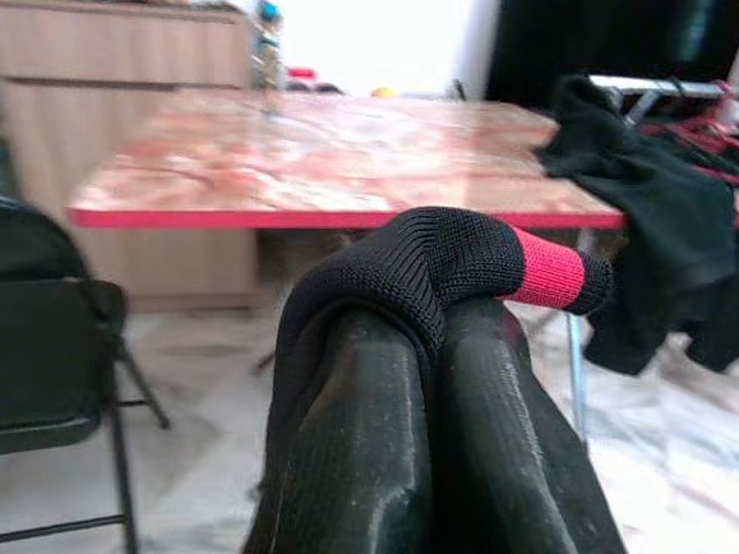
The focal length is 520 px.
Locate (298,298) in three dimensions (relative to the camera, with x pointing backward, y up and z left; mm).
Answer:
(-90, -4, 12)

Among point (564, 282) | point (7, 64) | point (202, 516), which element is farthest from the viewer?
point (7, 64)

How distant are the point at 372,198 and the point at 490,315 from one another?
20.11 inches

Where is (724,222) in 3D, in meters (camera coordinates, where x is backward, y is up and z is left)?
(-0.595, 0.063, -0.414)

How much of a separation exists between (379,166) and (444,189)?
11.3cm

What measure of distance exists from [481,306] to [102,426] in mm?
828

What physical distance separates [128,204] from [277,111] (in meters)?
0.538

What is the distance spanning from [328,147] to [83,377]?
0.512m

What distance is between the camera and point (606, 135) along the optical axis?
0.751 m

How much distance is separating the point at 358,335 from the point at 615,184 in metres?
0.669

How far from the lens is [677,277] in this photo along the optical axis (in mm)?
577

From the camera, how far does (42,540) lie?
936 mm

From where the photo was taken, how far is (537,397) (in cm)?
6.8

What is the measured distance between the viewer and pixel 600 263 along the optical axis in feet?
0.388

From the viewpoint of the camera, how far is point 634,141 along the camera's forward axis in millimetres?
748

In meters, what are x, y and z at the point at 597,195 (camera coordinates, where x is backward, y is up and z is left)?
(-0.644, 0.101, -0.286)

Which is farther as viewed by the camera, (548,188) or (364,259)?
(548,188)

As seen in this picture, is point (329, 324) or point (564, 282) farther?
point (564, 282)

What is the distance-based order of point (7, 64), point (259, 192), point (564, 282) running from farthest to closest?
point (7, 64) > point (259, 192) > point (564, 282)

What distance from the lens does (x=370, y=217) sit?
552mm

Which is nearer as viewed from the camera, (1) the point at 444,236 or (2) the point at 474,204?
(1) the point at 444,236

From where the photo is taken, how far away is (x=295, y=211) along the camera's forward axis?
53.7 centimetres

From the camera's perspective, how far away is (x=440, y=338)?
7.9 cm
